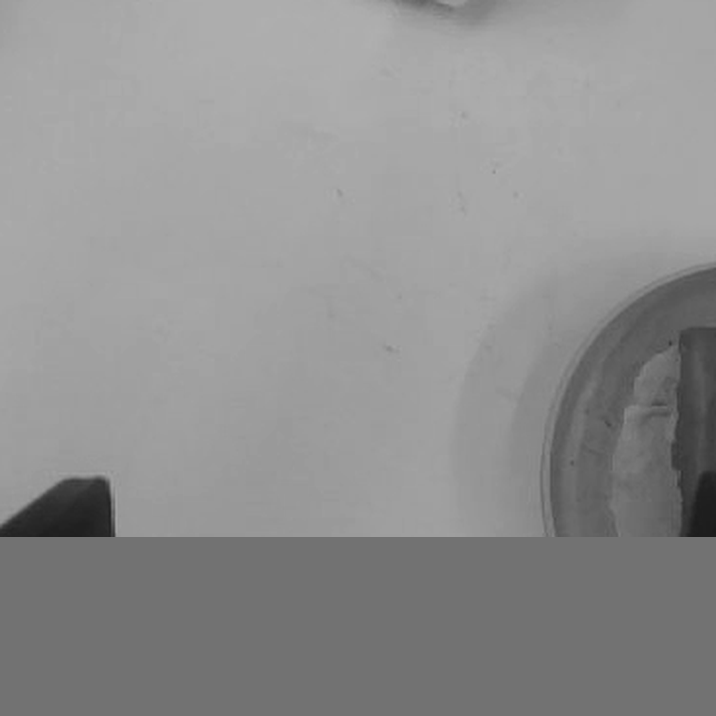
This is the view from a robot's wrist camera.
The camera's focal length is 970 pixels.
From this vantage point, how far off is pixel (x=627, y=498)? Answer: 38.5 cm
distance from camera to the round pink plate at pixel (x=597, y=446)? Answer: 40.0 cm
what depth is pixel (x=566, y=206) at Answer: 46.6 cm
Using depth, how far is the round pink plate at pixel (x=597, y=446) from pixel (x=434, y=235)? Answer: 12.3 cm
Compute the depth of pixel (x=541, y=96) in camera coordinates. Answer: 49.4 cm
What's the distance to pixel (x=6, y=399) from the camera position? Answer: 41.7 cm
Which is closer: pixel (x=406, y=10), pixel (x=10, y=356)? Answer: pixel (x=10, y=356)
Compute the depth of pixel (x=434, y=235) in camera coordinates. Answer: 45.6 cm
